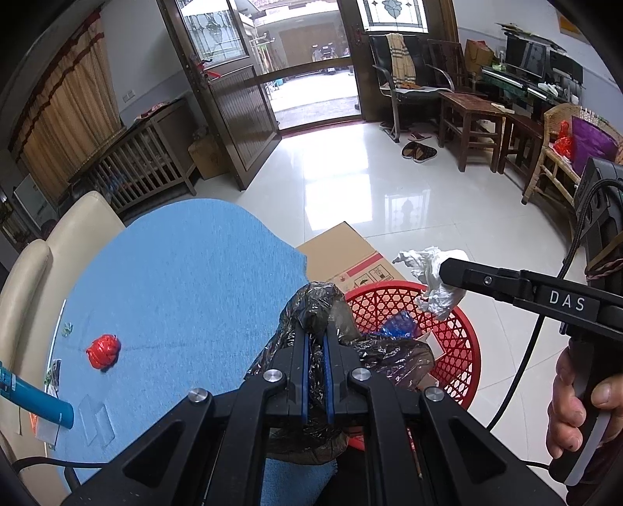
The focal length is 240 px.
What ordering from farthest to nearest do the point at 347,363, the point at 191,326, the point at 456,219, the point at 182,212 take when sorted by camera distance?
the point at 456,219
the point at 182,212
the point at 191,326
the point at 347,363

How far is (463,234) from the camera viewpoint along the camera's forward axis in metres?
1.01

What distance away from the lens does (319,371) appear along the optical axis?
10.0 cm

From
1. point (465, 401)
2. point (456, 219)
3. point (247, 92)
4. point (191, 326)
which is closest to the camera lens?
point (465, 401)

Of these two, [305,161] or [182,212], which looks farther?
[305,161]

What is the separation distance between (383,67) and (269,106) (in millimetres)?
1137

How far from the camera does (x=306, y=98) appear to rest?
2304 millimetres

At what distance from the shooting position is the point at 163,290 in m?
0.38

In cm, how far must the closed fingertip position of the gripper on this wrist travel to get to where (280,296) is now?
18.5

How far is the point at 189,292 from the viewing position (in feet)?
1.17

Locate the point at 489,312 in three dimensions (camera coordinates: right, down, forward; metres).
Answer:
(0.711, 0.181, 0.746)

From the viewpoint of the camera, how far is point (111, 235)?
0.76 metres

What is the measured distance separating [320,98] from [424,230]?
221.9cm

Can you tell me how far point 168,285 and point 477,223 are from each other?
133.6 cm

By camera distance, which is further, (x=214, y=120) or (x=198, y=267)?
(x=214, y=120)

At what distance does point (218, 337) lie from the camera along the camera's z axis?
0.29 meters

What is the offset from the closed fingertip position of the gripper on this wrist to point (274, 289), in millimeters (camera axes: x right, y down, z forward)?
(-49, -5, 190)

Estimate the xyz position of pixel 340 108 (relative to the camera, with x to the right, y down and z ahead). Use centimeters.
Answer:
(35.2, -187.0, 236.2)

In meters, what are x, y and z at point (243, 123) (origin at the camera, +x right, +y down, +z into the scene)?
(-0.524, -1.115, 1.568)

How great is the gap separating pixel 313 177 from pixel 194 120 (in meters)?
1.46

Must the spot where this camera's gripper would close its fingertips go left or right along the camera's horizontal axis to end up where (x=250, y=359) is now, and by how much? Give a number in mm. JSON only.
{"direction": "left", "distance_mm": 71}

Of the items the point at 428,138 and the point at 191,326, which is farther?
the point at 428,138

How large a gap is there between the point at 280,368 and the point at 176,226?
0.53 m

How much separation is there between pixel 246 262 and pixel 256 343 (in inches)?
5.41

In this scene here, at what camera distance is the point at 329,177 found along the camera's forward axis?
1562mm

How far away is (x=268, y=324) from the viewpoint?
0.29 meters

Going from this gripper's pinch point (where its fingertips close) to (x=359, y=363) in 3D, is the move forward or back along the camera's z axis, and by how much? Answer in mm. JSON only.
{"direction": "back", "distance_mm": 42}
